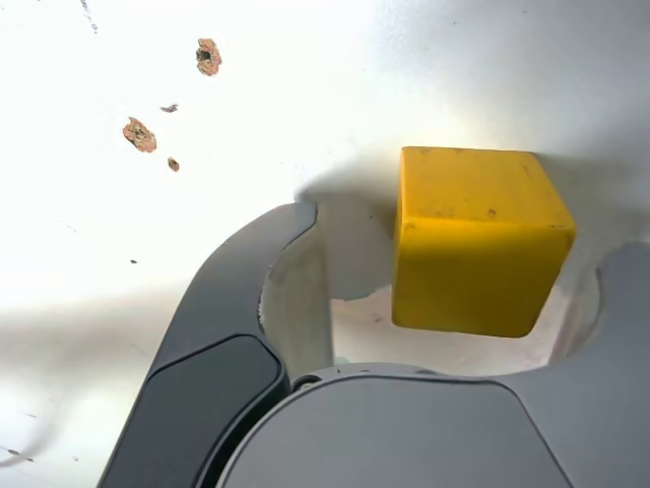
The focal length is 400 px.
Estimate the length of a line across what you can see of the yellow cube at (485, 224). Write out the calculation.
Real size ≈ 5.4 cm
Opposite edges: (477, 334), (491, 150)
Size in pixels = √((491 - 477)² + (334 - 150)²) = 185 px
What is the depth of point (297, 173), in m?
0.136
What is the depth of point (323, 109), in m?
0.121
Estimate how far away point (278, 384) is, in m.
0.066
